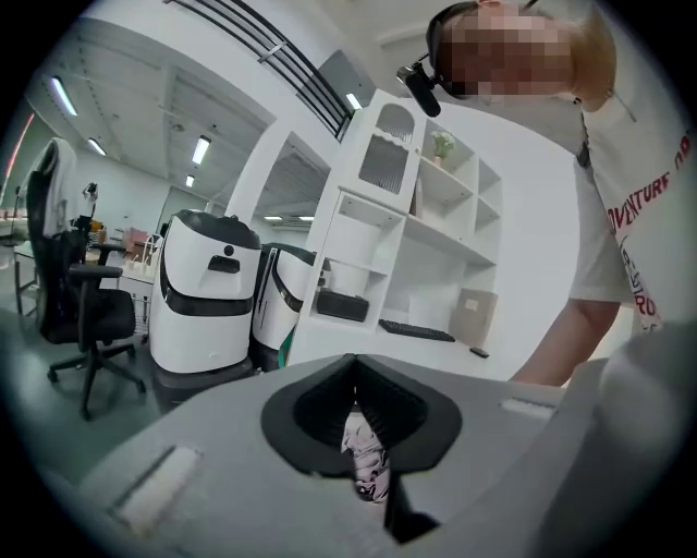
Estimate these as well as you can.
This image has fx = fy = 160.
Depth check: which is nearer the camera, the point at (390, 353) or the point at (417, 133)?
Answer:
The point at (390, 353).
depth of the point at (310, 329)
I need it in mm.
Answer:
520 mm.
The point at (356, 185) is it farther from camera than the point at (232, 161)? (Y/N)
Answer:
N.
Along the viewing direction, how far away is the point at (217, 257)? I need it in mm.
Answer:
668 mm.
Tell me the distance from the viewpoint to the point at (244, 160). I need it in mm.
Answer:
2326 mm.
